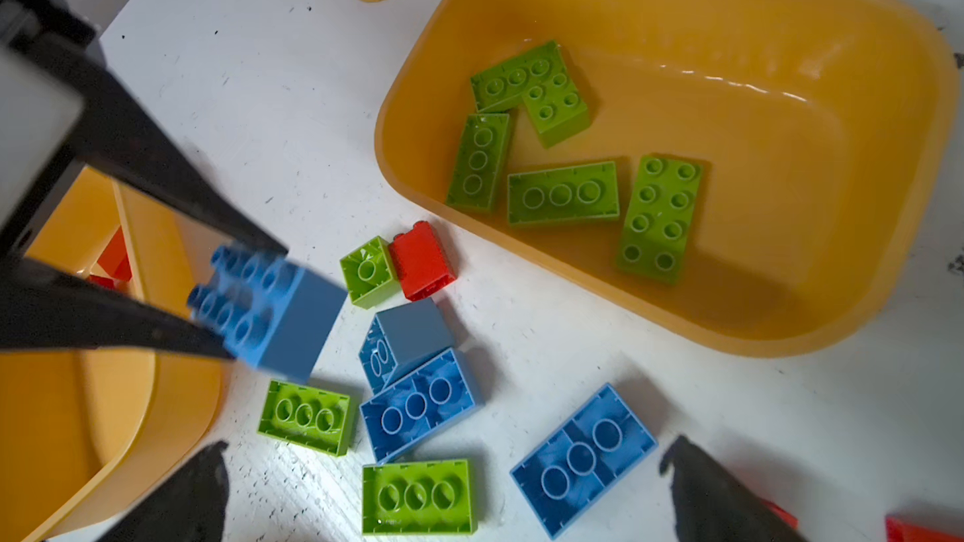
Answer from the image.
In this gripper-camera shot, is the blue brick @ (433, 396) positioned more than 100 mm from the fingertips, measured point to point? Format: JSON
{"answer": true}
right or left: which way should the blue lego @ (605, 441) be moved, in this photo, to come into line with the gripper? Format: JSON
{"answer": "left"}
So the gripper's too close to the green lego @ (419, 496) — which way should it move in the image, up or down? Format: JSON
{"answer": "up"}
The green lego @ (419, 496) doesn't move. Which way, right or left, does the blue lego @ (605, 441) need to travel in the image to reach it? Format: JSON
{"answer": "left"}
